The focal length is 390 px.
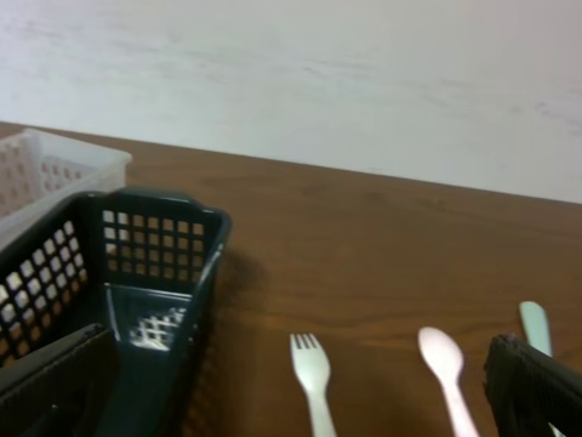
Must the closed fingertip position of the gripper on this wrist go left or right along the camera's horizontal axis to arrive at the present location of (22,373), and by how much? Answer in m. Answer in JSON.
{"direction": "left", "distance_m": 0.049}

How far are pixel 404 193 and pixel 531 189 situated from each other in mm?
211

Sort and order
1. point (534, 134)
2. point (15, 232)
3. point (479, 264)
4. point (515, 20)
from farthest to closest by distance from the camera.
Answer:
point (534, 134)
point (515, 20)
point (479, 264)
point (15, 232)

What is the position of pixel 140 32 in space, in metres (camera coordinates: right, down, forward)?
(-0.202, -0.249, 0.527)

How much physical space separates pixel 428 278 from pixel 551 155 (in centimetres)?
32.9

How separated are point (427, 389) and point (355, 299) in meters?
0.100

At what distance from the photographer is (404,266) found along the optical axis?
41.5cm

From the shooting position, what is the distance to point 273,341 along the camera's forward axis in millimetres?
312

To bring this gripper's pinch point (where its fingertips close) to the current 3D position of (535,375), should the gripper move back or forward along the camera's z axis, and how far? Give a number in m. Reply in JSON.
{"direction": "back", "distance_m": 0.020}

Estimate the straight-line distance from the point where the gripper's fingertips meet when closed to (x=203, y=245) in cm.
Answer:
23.2

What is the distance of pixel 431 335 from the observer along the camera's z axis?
12.74 inches

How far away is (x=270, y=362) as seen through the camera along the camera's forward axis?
0.966ft

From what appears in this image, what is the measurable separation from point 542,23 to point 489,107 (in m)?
0.113

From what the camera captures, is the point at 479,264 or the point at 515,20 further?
the point at 515,20

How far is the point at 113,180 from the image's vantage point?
1.138ft

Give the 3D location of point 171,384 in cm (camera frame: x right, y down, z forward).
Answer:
(-6.0, 8.3, 19.9)

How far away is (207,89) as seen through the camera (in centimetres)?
56.0

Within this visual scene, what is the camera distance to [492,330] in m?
0.347

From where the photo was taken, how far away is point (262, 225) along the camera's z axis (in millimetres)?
455

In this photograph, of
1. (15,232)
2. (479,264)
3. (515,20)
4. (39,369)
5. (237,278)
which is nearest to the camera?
(39,369)

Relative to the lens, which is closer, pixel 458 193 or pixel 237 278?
pixel 237 278

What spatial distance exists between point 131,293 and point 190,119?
32.8cm

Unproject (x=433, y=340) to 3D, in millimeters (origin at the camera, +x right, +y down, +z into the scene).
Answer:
(116, 99, 317)

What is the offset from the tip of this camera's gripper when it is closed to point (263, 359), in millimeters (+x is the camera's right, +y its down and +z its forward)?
(-22, 72, 201)

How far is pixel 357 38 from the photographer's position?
50.6 cm

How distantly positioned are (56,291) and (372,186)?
0.421 metres
